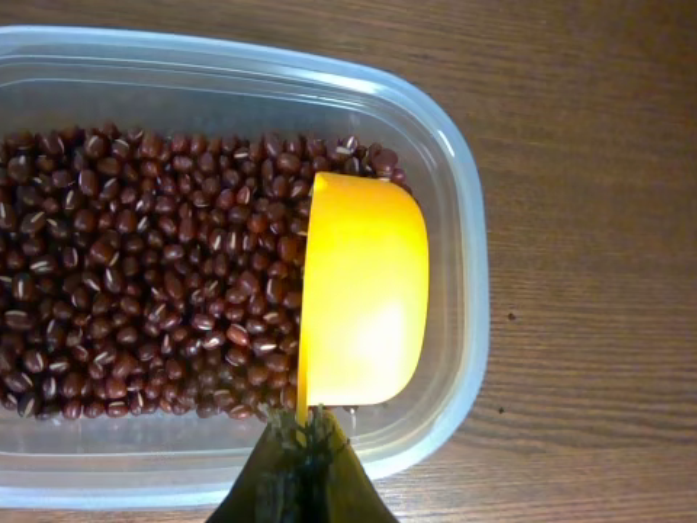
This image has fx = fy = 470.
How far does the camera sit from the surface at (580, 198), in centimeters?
24.8
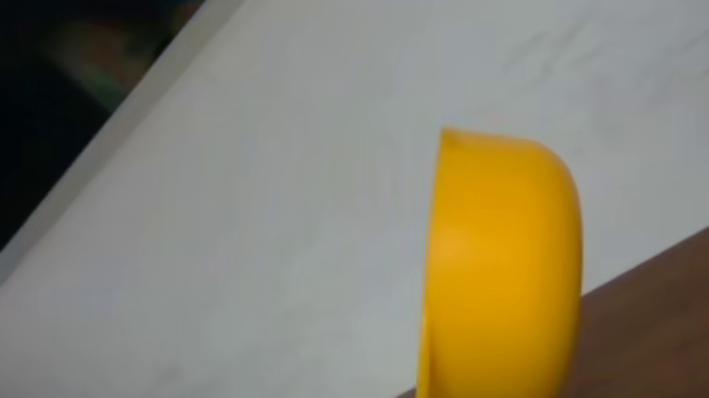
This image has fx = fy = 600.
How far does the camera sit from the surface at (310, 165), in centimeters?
52.0
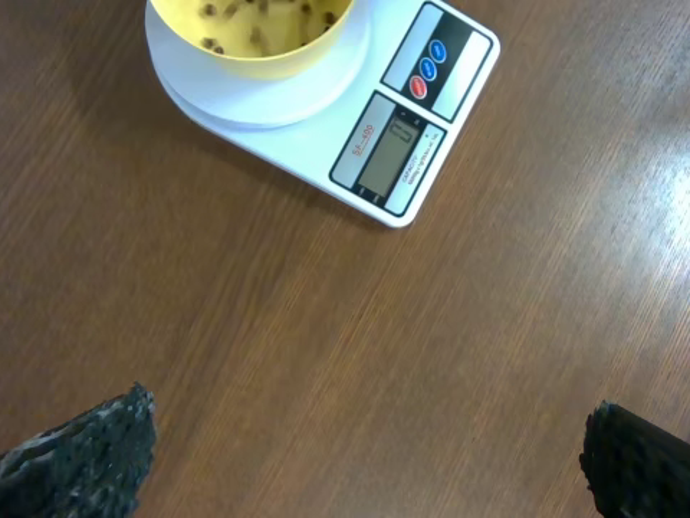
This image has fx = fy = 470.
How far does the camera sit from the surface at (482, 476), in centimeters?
29.9
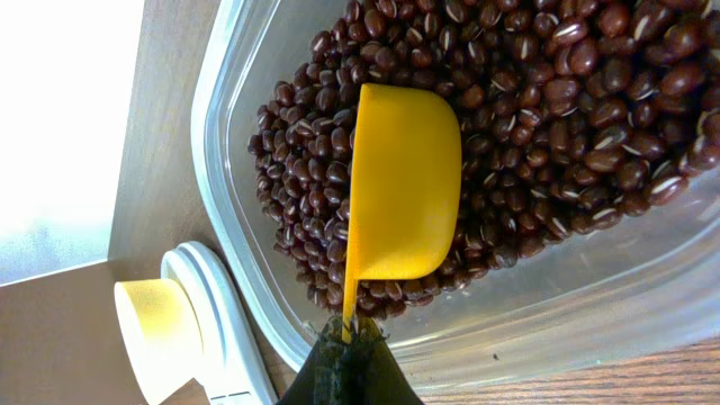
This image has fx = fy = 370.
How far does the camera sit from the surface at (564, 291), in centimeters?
12.6
